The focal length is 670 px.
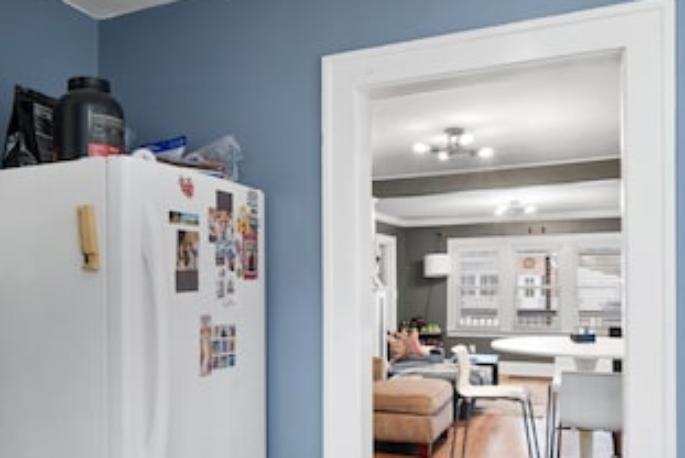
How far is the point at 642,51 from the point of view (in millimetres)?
1920

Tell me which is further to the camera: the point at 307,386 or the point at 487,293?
the point at 487,293

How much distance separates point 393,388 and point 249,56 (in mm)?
3685

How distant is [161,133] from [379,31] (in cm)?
87

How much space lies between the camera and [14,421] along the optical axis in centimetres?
159

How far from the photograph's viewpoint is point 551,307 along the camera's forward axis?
10.1m

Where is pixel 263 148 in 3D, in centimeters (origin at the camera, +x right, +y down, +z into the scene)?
(-28, -27, 232)

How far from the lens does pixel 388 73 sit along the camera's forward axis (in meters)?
2.17

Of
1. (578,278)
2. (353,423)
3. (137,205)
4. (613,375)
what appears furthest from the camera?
(578,278)

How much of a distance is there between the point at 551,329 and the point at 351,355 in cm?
859

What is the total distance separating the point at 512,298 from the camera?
33.7 ft

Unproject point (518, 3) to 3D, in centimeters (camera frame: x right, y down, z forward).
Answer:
(49, -64, 207)

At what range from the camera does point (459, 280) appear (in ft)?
34.5

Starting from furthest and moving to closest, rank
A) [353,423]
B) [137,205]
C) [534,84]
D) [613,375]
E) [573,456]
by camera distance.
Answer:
[573,456], [534,84], [613,375], [353,423], [137,205]

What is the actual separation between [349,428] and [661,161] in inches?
45.8

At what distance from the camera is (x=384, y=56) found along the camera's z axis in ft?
7.16

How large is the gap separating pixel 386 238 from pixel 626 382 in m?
7.83

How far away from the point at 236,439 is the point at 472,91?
2871 millimetres

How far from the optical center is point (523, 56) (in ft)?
6.70

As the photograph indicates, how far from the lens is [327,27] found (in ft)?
7.47

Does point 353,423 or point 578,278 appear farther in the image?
point 578,278

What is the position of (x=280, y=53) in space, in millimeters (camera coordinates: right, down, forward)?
(-219, -584, 2326)
